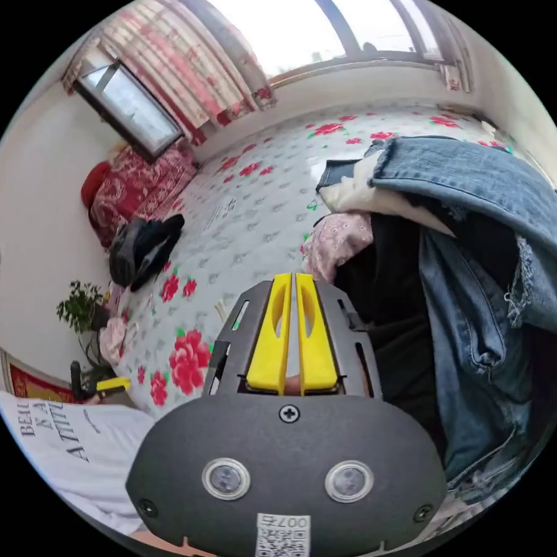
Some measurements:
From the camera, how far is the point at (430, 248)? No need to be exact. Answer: 191 millimeters
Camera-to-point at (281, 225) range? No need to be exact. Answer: 585 millimeters
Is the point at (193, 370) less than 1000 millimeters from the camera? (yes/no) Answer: yes
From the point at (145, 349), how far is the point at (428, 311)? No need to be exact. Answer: 991 millimeters
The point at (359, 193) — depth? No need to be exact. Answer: 292 millimeters
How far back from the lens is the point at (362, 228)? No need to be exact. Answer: 286 millimeters
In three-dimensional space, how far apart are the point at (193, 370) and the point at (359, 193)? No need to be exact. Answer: 644 millimeters
